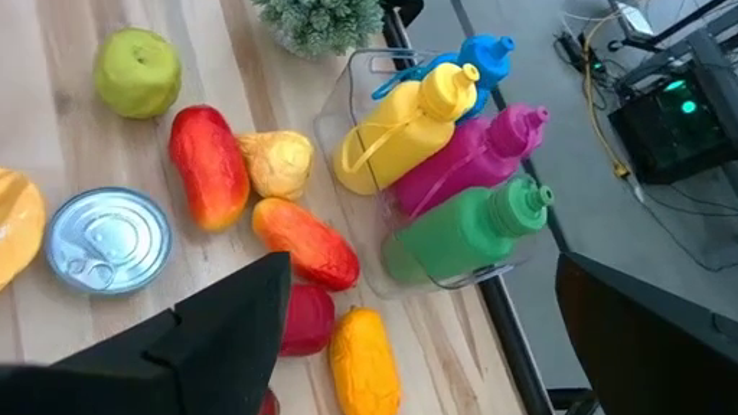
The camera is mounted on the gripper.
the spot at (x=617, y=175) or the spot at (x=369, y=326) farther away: spot at (x=617, y=175)
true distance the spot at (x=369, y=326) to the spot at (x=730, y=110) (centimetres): 272
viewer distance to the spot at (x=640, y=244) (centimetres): 242
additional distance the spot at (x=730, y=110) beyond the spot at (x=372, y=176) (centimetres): 186
